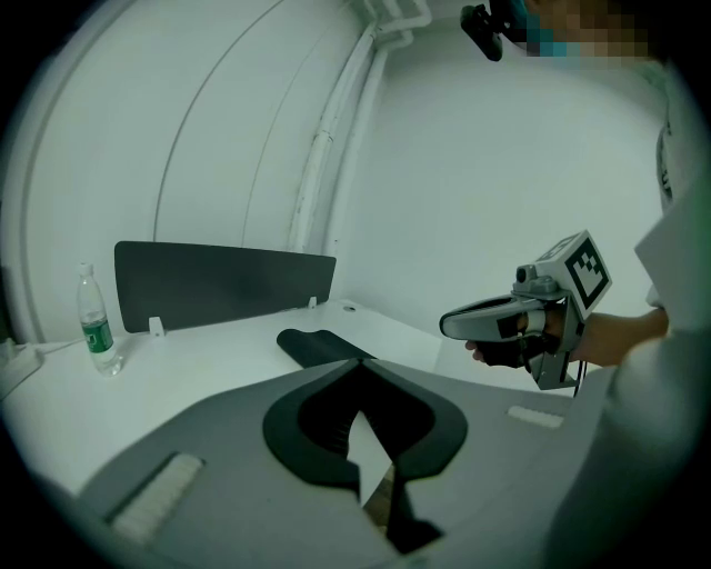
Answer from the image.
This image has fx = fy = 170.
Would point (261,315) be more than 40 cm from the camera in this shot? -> Yes
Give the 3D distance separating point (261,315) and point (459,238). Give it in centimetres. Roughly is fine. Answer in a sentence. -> Taking depth into account, point (261,315) and point (459,238) are 90 cm apart.
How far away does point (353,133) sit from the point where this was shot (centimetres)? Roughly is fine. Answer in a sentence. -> From the look of it, point (353,133) is 74 cm from the camera.
